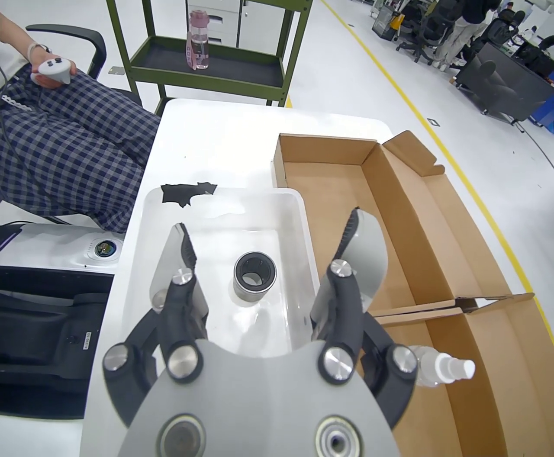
the white spray bottle at pixel (438, 368) vs pixel (210, 53) closest: the white spray bottle at pixel (438, 368)
Distance (the white spray bottle at pixel (438, 368), pixel (429, 178)): 473 mm
pixel (314, 48) distance to camera: 2222 mm
d(pixel (346, 168), pixel (300, 172)): 109 mm
depth to pixel (300, 172): 422 mm
pixel (478, 111) depth estimate: 2143 mm
pixel (493, 210) to pixel (478, 111) dist: 1666 mm
